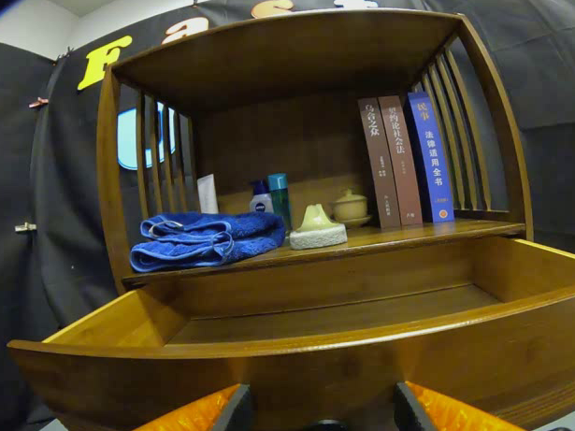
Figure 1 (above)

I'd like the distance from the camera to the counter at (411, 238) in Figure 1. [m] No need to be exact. 0.33 meters
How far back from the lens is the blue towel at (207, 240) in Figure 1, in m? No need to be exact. 0.37 meters
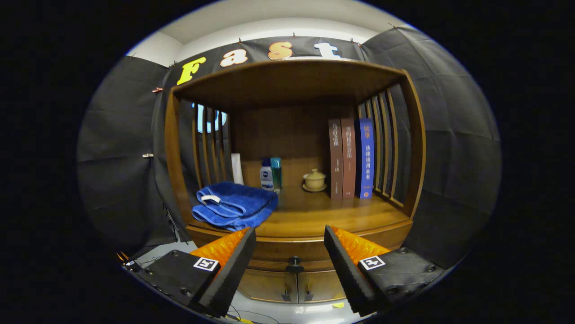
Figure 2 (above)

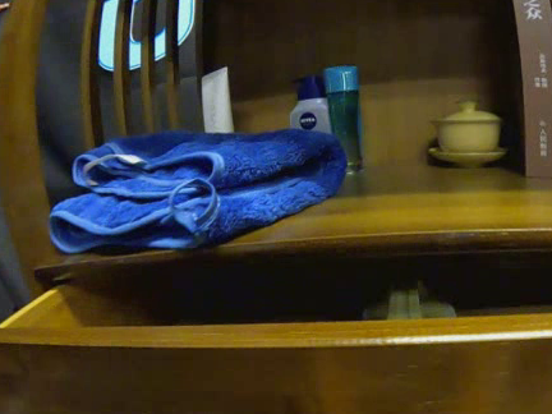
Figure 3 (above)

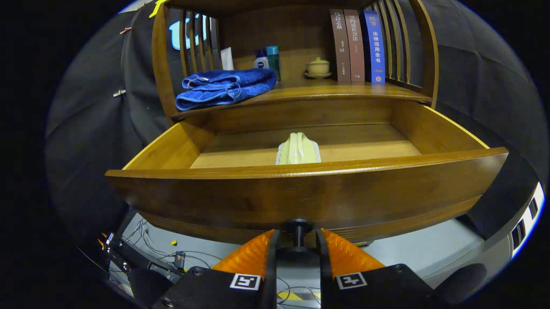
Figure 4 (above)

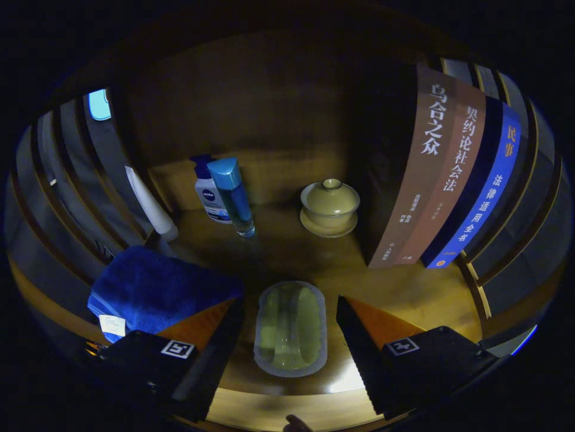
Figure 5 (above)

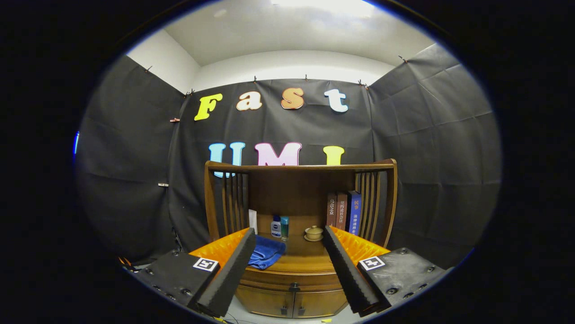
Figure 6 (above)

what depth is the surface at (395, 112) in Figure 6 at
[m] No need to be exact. 0.85 meters
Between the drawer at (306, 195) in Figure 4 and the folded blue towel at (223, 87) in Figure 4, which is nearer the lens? the drawer
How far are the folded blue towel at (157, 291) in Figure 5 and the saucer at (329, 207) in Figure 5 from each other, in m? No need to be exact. 0.24 meters
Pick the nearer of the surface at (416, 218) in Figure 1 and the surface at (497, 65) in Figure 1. the surface at (416, 218) in Figure 1
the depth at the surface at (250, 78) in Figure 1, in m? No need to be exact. 0.54 meters
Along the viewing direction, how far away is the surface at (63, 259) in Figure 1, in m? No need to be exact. 1.04 meters
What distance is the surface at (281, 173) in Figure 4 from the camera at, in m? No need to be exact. 0.12 meters
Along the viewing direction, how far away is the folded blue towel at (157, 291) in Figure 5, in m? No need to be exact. 0.16 meters
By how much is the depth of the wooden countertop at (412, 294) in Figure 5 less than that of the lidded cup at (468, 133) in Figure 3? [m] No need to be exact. 0.20 meters
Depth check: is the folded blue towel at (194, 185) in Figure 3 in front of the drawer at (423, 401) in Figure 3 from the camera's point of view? no
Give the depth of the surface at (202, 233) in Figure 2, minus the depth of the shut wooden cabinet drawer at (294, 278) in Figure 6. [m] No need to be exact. -0.07 meters
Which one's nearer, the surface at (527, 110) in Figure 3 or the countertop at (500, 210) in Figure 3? the countertop at (500, 210) in Figure 3
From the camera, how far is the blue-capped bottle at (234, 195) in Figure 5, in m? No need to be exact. 0.24 meters
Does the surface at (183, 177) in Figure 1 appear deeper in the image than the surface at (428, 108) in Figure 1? yes
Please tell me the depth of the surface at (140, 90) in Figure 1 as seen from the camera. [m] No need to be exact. 0.47 meters
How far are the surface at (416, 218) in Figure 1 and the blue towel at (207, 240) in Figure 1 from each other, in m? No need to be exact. 0.34 meters
